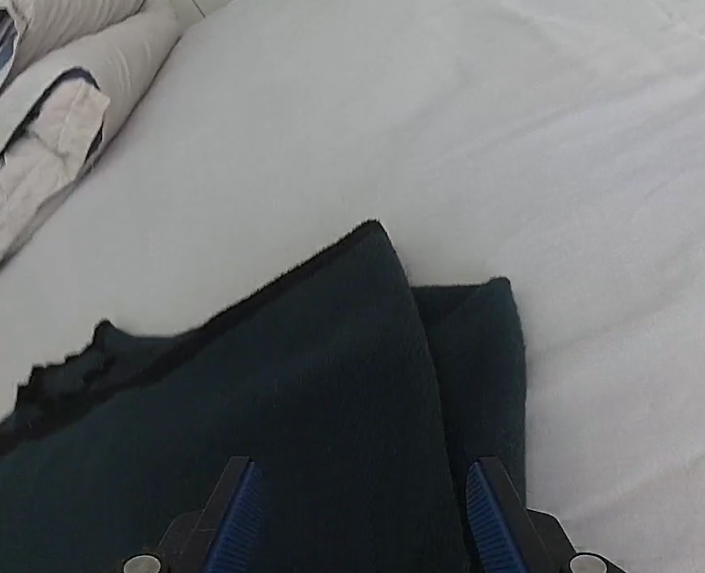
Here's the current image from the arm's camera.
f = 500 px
Q: From the camera, how far is the spot at (139, 238)?
1: 71.0 cm
2: 36.4 cm
3: 18.6 cm
4: 138.7 cm
A: 2
Q: Please determine how far apart the spot at (139, 238) and the spot at (432, 476) are.
1: 19.2 cm
2: 31.5 cm
A: 2
Q: Looking at this photo, what's the depth of the spot at (610, 360)?
1: 14.3 cm
2: 7.5 cm
A: 1
Q: how far away is the spot at (524, 92) from the camera in this shot
1: 25.4 cm
2: 13.3 cm
A: 1
